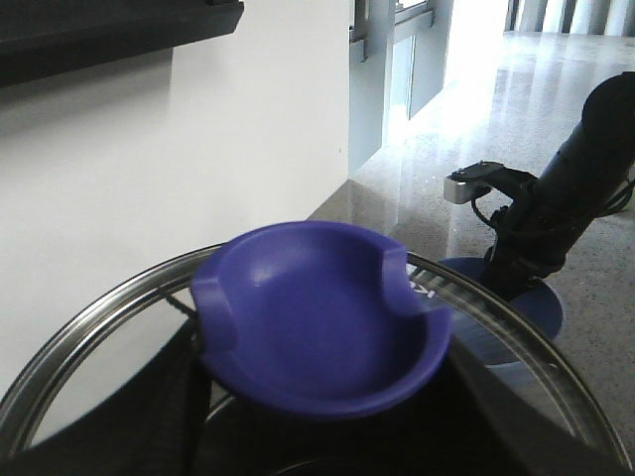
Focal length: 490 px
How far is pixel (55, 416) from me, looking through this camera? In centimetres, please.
15.0 centimeters

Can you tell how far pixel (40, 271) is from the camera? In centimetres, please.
35.2 centimeters

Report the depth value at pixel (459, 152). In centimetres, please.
96.5 centimeters

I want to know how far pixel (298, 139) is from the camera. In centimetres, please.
67.0 centimeters

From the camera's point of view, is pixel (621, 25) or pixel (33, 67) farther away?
pixel (621, 25)

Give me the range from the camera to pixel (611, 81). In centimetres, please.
38.9 centimeters

